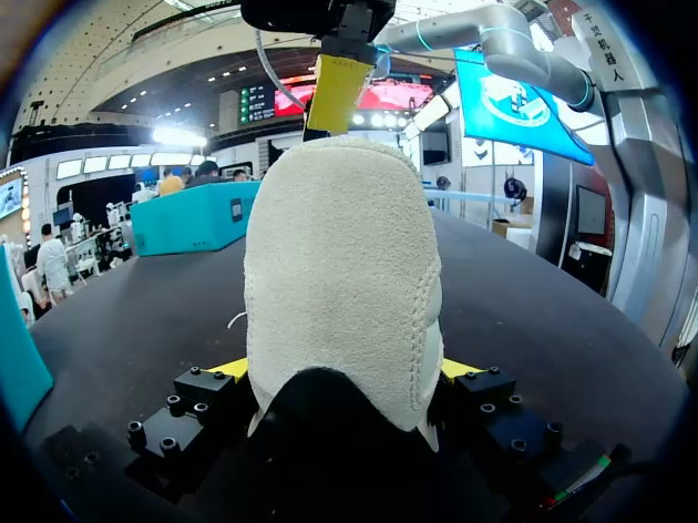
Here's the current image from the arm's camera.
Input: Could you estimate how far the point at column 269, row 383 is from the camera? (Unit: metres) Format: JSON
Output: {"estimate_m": 0.06}
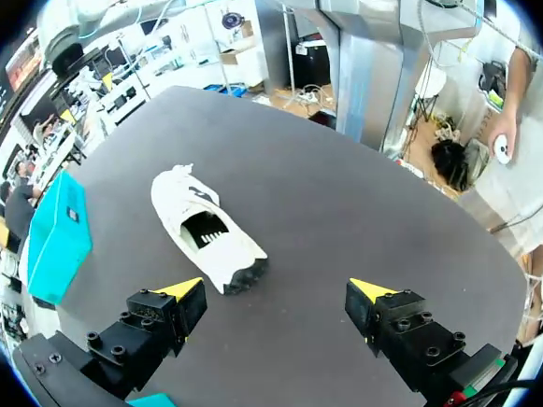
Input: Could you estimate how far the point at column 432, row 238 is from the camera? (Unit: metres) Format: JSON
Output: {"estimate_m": 0.26}
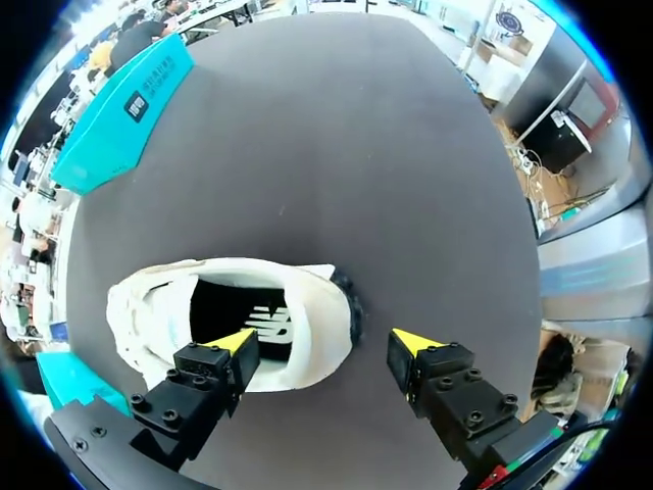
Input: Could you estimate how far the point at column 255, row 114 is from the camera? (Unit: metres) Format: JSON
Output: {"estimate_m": 0.26}
